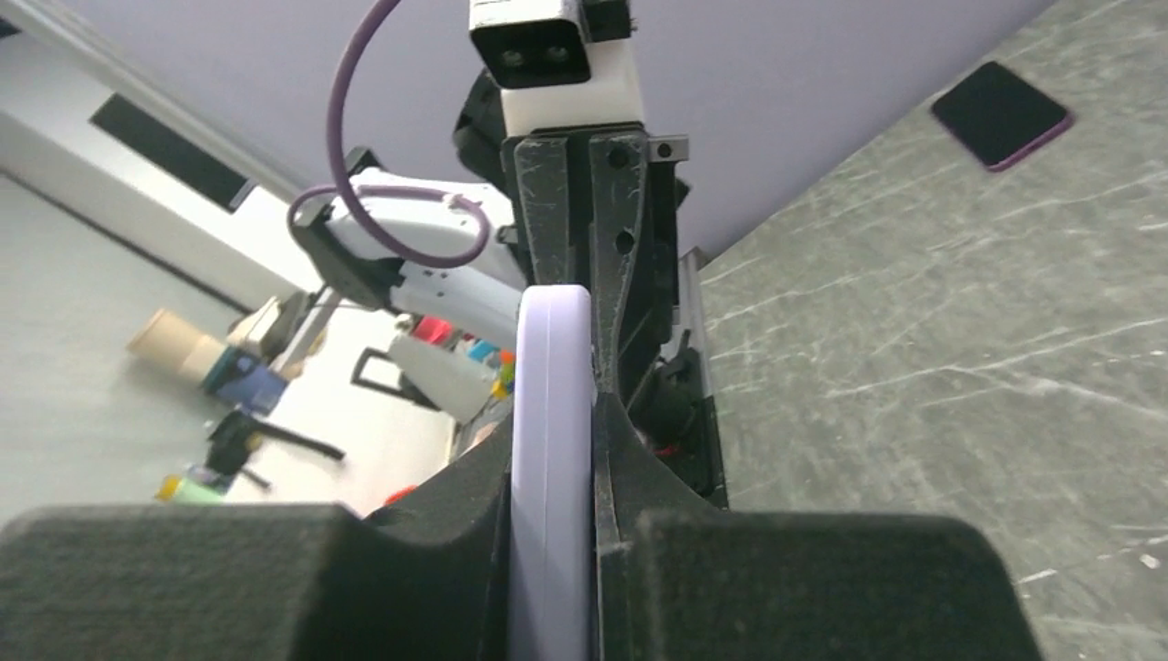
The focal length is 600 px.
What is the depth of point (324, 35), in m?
0.67
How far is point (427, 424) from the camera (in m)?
3.01
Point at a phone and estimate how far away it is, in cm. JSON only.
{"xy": [999, 116], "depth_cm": 55.1}
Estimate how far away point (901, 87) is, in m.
0.69
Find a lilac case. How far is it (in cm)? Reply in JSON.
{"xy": [548, 634], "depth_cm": 8.0}
